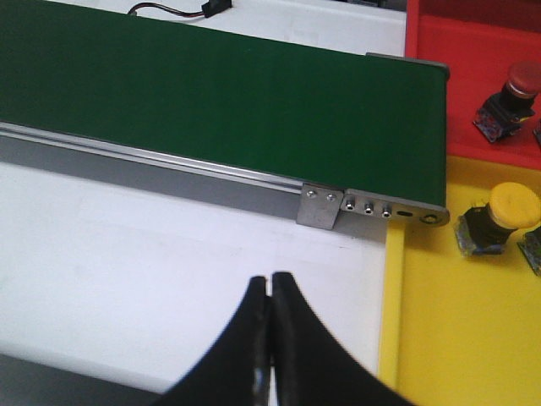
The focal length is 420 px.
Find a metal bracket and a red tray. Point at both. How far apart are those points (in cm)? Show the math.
Metal bracket: at (319, 202), depth ≈ 34.0 cm
Red tray: at (479, 35), depth ≈ 51.1 cm
Gap in the image plane ≈ 29.3 cm
Depth gap = 51.1 − 34.0 = 17.1 cm
Distance = √(gap in the image plane² + depth gap²) = √(29.3² + 17.1²) = 33.9 cm
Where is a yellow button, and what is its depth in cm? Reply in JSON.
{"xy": [516, 206], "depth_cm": 31.0}
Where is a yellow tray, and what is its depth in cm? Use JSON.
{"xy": [461, 326], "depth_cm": 33.8}
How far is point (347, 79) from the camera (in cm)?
37.9
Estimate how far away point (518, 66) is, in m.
0.376
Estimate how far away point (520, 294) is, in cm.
35.2
